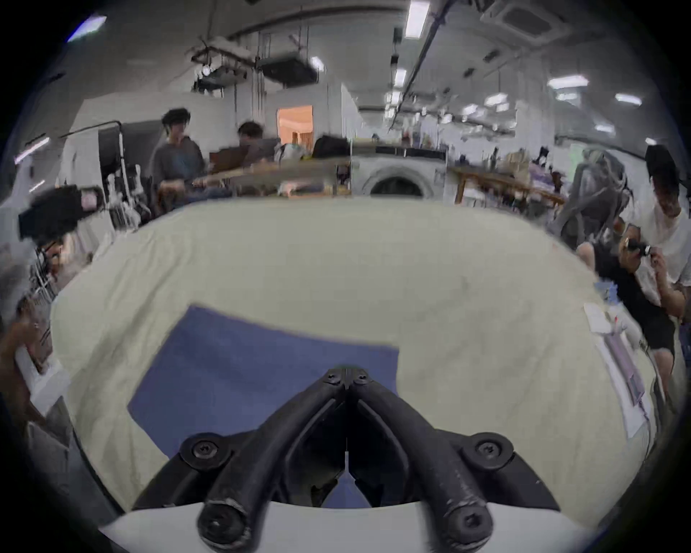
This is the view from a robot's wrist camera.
- Which object, the surface at x=347, y=272 or the surface at x=504, y=203, has more distance to the camera?
[A] the surface at x=347, y=272
[B] the surface at x=504, y=203
- B
- closer to camera: the surface at x=445, y=108 or the surface at x=292, y=106?
[A] the surface at x=292, y=106
[B] the surface at x=445, y=108
- A
- Range to the surface at x=455, y=131?
[A] 544 cm
[B] 959 cm
[C] 175 cm
[D] 309 cm
- A
- How far off is the surface at x=208, y=286 from whoever took this picture?
[A] 16 cm
[B] 30 cm
- B
- What's the straight distance from the surface at x=504, y=203 over to the surface at x=455, y=131?
[A] 803 cm
[B] 291 cm
[C] 572 cm
[D] 408 cm
- D
- Let me check the distance from the surface at x=347, y=272 to the surface at x=492, y=397.
[A] 27 cm
[B] 16 cm
- A
